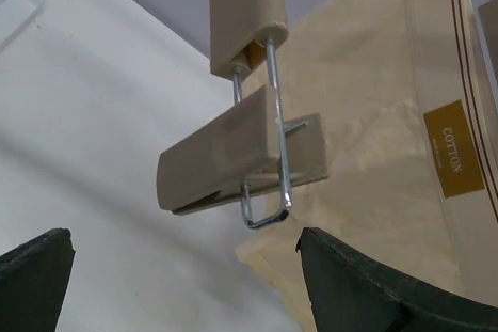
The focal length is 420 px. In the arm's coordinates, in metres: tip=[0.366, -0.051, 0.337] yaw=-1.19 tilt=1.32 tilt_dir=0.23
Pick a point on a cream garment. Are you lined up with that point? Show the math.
Cream garment: pixel (373, 61)
Where the gripper would land if lowered straight down: (32, 317)
Error right in the picture ≈ 0.174 m
Error up in the picture ≈ 0.169 m
Picture right, in the arm's axes = (cos(yaw), sin(yaw)) = (cos(-1.19), sin(-1.19)) = (0.372, -0.928)
Picture up, in the arm's axes = (-sin(yaw), cos(yaw)) = (0.928, 0.372)
Move = error right × picture right + error up × picture up = 0.174 × (0.372, -0.928) + 0.169 × (0.928, 0.372) = (0.222, -0.099) m
Goal = tip + move = (0.366, -0.051) + (0.222, -0.099) = (0.588, -0.150) m
Length of the move = √(0.222² + (-0.099)²) = 0.243 m
Lined up (within 0.02 m)? 0.243 ≥ 0.02, so no
